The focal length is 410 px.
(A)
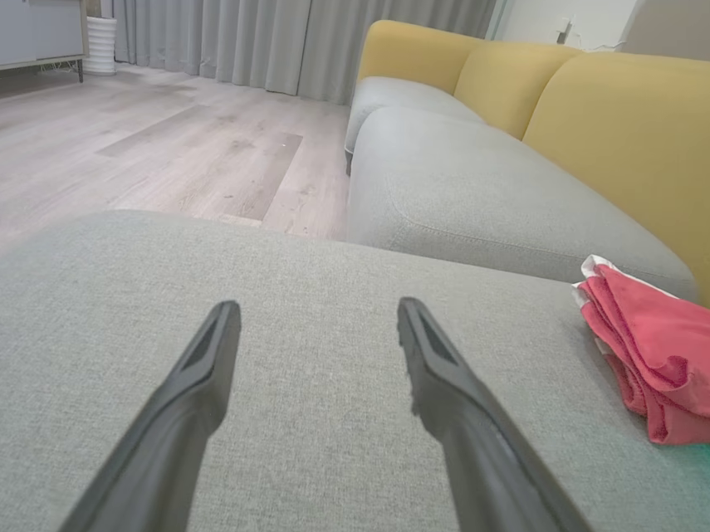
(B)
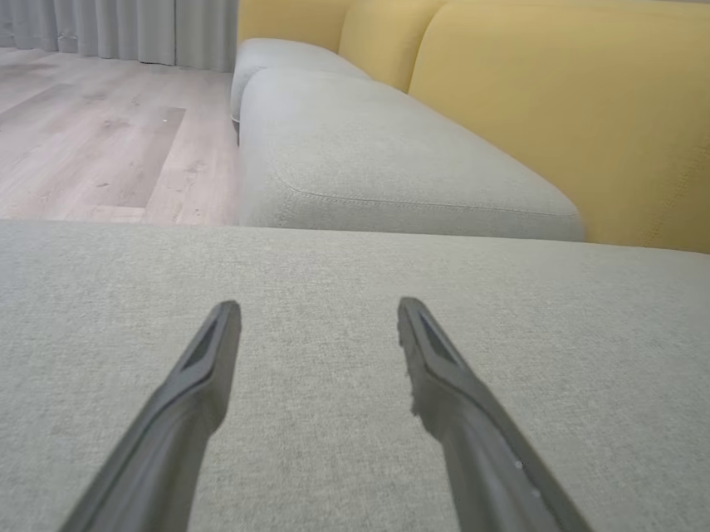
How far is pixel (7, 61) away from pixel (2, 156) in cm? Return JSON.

{"answer_cm": 186.9}

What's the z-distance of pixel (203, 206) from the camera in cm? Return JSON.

{"answer_cm": 118.8}

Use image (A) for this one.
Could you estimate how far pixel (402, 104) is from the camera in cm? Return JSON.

{"answer_cm": 167.9}

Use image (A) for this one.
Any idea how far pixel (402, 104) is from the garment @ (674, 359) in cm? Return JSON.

{"answer_cm": 157.7}

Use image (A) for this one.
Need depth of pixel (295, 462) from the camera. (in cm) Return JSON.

{"answer_cm": 20.4}

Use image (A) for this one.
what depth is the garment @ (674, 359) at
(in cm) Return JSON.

{"answer_cm": 27.4}

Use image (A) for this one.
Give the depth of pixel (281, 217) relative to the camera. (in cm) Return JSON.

{"answer_cm": 134.0}

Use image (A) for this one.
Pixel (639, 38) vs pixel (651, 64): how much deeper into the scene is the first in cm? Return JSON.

{"answer_cm": 47.1}

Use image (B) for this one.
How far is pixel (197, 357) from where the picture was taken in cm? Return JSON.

{"answer_cm": 8.4}

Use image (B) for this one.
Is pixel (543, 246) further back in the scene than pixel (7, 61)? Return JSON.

{"answer": false}

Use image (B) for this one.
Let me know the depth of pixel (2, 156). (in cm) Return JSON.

{"answer_cm": 121.1}

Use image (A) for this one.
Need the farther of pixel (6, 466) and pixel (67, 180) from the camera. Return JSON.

{"answer": "pixel (67, 180)"}

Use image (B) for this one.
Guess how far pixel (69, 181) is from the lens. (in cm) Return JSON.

{"answer_cm": 116.0}

